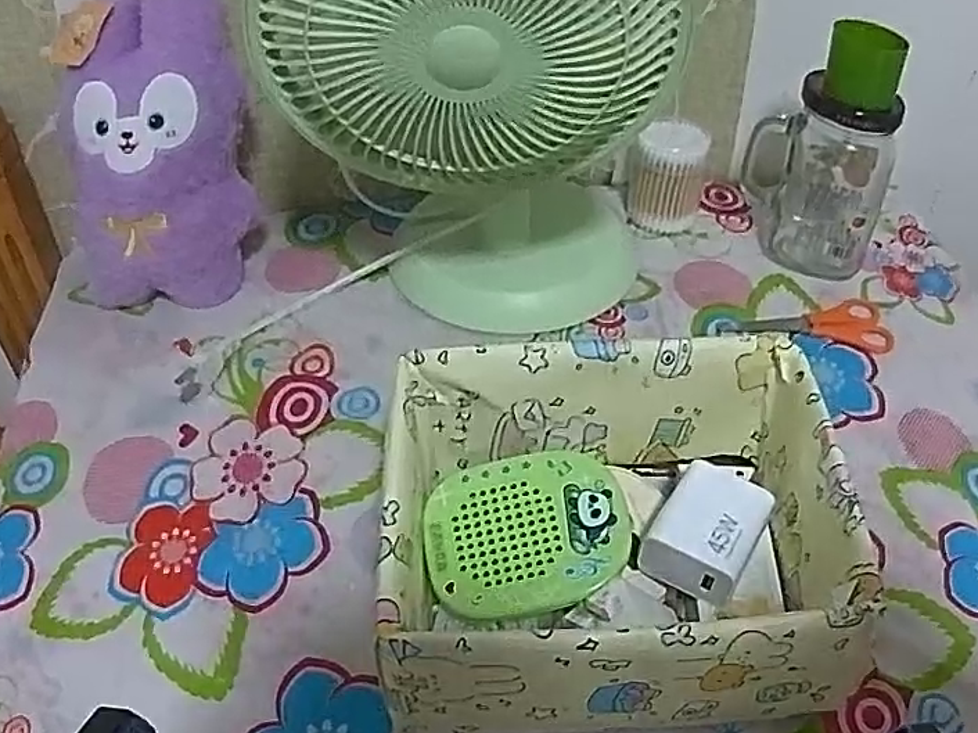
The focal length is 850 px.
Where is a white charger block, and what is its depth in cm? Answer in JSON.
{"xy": [696, 546], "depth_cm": 37.9}
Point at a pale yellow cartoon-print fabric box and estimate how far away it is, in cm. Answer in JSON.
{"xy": [680, 396], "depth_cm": 41.9}
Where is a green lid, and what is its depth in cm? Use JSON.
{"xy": [865, 51], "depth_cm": 46.4}
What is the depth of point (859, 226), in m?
0.552
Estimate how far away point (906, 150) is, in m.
0.685
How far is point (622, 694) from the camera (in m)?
0.339
